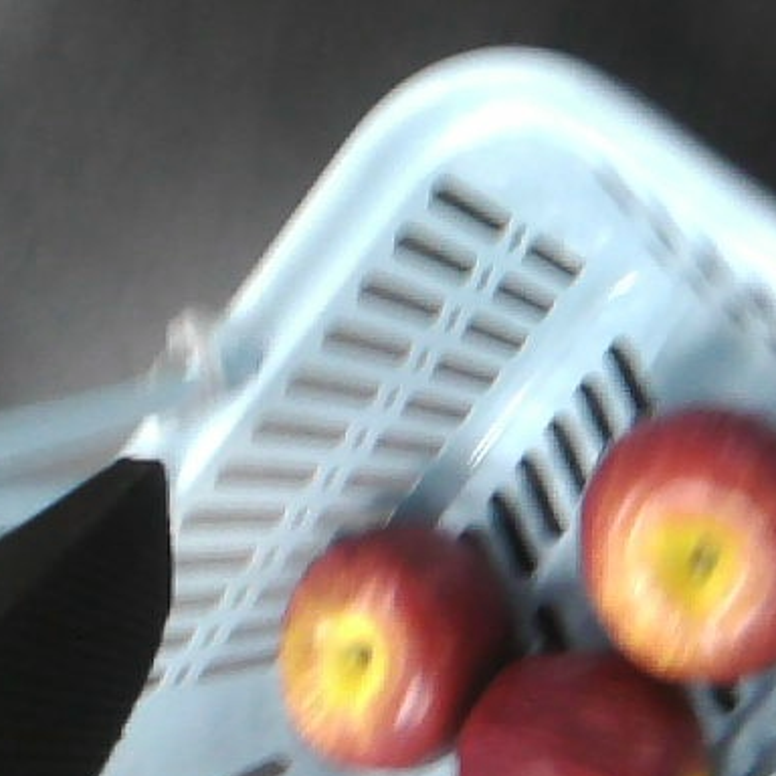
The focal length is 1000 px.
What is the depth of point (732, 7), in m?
0.391
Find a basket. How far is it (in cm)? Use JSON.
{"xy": [518, 269], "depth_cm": 30.8}
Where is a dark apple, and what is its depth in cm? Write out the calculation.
Pixel: (708, 530)
Endpoints: (709, 411), (709, 680)
Size in pixels = 680 − 411 = 269 px
Physical size ≈ 7.8 cm
Distance from the camera = focal length × physical size / size in pixels = 1000 × 7.8 / 269 = 29.0 cm
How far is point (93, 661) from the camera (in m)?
0.090
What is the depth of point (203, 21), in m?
0.487
